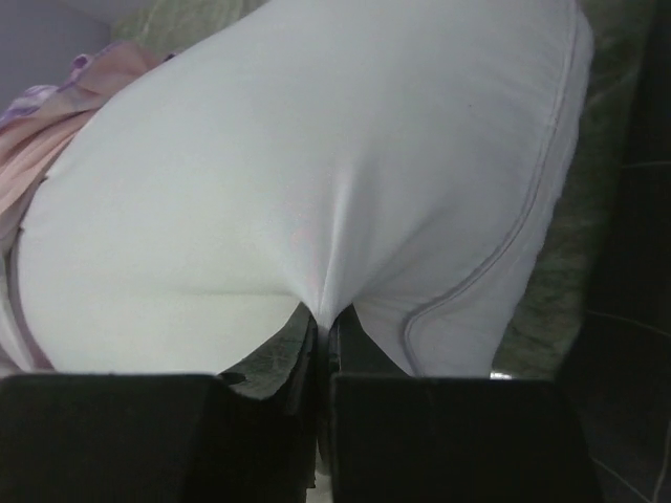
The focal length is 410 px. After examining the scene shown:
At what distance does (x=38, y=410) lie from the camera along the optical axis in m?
0.033

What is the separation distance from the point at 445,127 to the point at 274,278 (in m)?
0.089

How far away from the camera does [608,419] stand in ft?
0.763

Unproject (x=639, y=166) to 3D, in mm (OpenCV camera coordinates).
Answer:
(162, -46, 224)

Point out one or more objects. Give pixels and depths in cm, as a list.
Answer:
- white pillow (294, 156): 16.4 cm

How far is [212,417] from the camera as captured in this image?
0.034 m

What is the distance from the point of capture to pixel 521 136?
17.2cm

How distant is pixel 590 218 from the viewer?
26.6 cm

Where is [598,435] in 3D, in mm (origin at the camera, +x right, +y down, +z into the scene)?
(148, 108, 236)

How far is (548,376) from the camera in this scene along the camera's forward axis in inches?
11.03

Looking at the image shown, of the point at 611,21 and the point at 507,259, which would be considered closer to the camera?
the point at 507,259

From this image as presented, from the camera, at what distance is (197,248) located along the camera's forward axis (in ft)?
0.577

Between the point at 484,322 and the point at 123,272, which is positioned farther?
the point at 123,272

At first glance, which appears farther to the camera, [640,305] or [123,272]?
[640,305]

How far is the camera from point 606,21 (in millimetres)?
261

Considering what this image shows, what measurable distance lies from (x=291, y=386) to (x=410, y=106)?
0.421 ft

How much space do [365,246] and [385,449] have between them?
4.31 inches

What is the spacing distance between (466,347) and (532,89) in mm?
114
